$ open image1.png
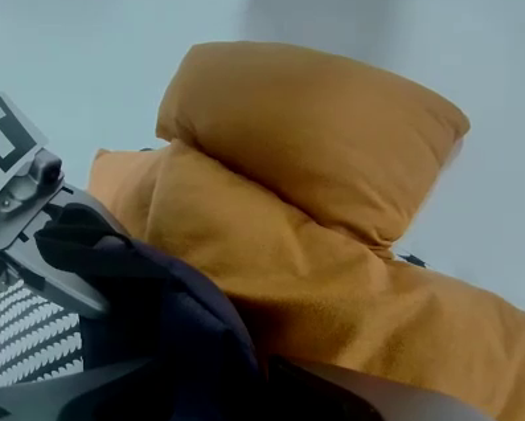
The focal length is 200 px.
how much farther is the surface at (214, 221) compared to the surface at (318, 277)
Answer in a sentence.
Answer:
Relative to the camera, the surface at (214, 221) is deeper than the surface at (318, 277) by 1.4 inches.
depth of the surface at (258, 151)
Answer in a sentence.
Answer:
Relative to the camera, the surface at (258, 151) sits at a depth of 7.0 inches.
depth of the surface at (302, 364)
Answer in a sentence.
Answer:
The camera is separated from the surface at (302, 364) by 2.6 inches.
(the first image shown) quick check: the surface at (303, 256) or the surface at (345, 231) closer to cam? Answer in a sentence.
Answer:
Measured from the camera, the closer of the surface at (303, 256) and the surface at (345, 231) is the surface at (303, 256).
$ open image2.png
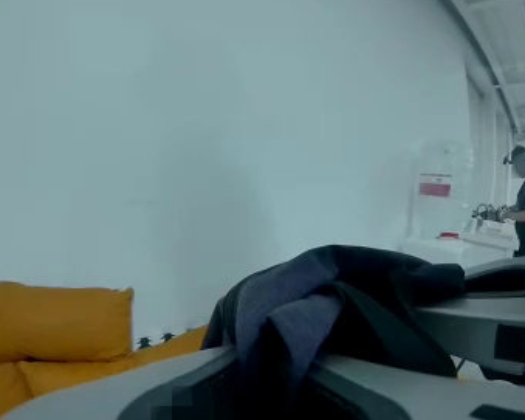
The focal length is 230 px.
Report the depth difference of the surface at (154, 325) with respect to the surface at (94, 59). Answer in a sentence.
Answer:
The range offset of the surface at (154, 325) beyond the surface at (94, 59) is 4.5 inches.
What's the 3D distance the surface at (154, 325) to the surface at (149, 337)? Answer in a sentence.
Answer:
Between the surface at (154, 325) and the surface at (149, 337), the distance is 1.4 inches.
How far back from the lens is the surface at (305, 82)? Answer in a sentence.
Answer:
The surface at (305, 82) lies at roughly 29.4 inches from the camera.
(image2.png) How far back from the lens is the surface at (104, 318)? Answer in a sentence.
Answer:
From the lens, the surface at (104, 318) is about 16.6 inches away.
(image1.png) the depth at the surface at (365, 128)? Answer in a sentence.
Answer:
Measured from the camera, the surface at (365, 128) is 5.8 inches away.
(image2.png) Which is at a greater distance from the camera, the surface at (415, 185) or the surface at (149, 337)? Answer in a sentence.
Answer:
Of the surface at (415, 185) and the surface at (149, 337), the camera is farther from the surface at (415, 185).
